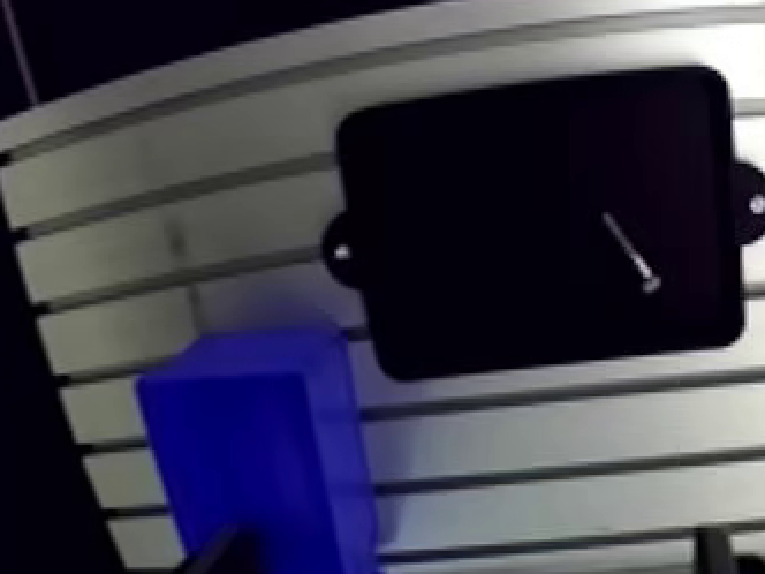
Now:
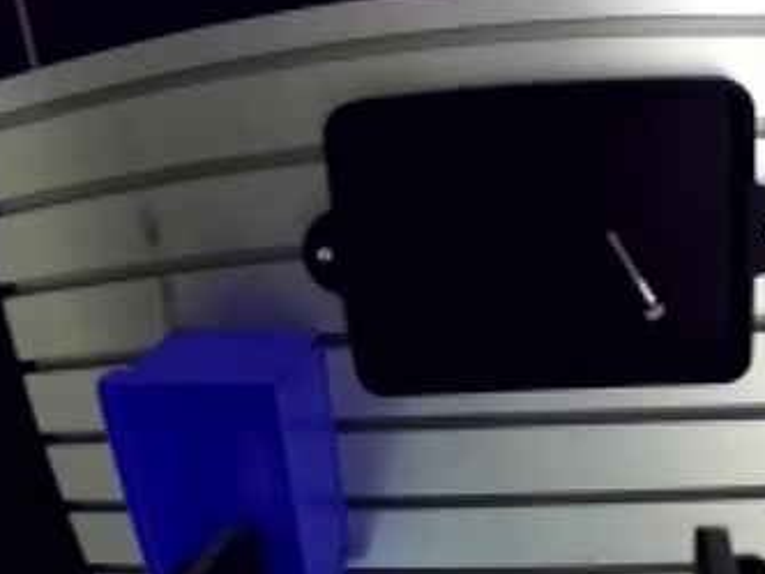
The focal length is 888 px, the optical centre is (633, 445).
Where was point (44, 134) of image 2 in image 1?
[71, 159]
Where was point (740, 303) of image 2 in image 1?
[730, 272]
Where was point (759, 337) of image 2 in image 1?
[750, 304]
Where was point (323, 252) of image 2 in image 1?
[341, 250]
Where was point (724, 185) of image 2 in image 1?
[707, 164]
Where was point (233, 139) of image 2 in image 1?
[251, 152]
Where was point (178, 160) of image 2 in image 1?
[200, 174]
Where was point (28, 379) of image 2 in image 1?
[64, 392]
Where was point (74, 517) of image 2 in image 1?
[113, 523]
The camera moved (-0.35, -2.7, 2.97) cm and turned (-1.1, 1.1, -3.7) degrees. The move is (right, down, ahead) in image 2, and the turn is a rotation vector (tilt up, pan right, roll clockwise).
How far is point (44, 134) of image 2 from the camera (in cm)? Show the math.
In image 1: (71, 159)
Lens distortion: too large to triangulate
Estimated depth ≈ 38.2 cm
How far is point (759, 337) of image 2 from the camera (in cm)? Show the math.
In image 1: (750, 304)
Lens distortion: small
Corrected for the turn = (750, 304) rotated by (1.1, -1.1, 3.7) degrees = (742, 294)
Shift in y = 294 - 337 = -43 px
Pixels from centre = 294 - 445 = -151 px
Depth = (focal length · move down - pixels from centre · move ahead) / shift = (888 · (-2.7) - (-151) · 2.97) / (-43) = (-2397.6 - (-448.47)) / (-43) = -1949.13 / (-43) = 45.3 cm
